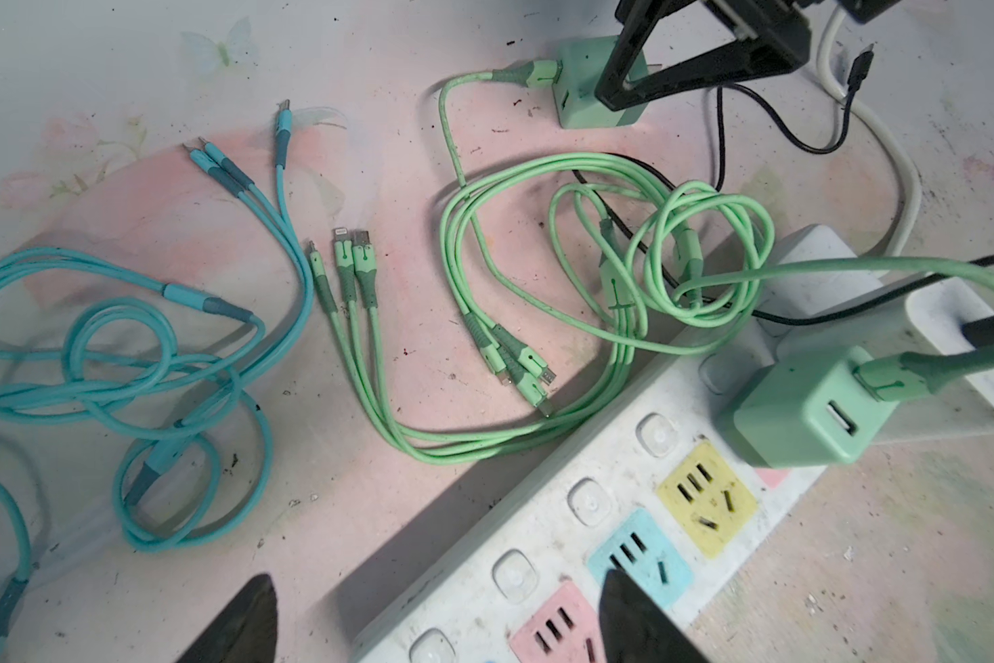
Operator: If a divider were set up midway between the power strip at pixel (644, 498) and the plug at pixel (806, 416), which compartment would the plug end up in, from the camera's view: right or left?
Robot: right
Operator: Which sits closer to the frame's left border: the plug or the power strip?
Robot: the power strip
